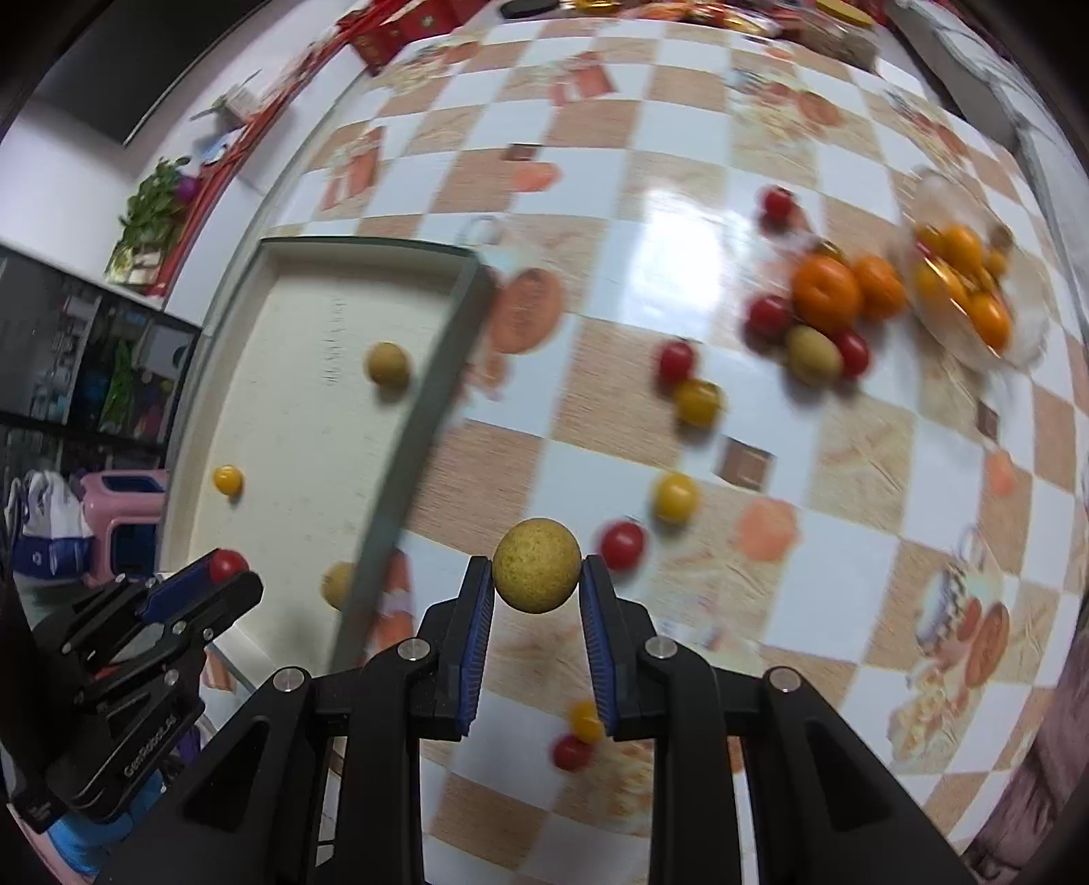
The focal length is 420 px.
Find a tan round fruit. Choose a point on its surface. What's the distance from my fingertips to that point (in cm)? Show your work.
Where the fingertips would meet: at (538, 580), depth ≈ 12.9 cm
Tan round fruit: at (538, 557), depth ≈ 10.9 cm
Forward = object depth - fingertip depth = 10.9 - 12.9 = -2.0 cm
Right of the fingertips ≈ 0.0 cm
Down from the fingertips ≈ -1.2 cm
Straight-line distance = sqrt(forward^2 + right^2 + down^2) = sqrt((-2.0)^2 + 0.0^2 + (-1.2)^2) = 2.3 cm
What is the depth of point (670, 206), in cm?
19.6
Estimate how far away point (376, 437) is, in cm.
22.0
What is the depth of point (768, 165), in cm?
18.3
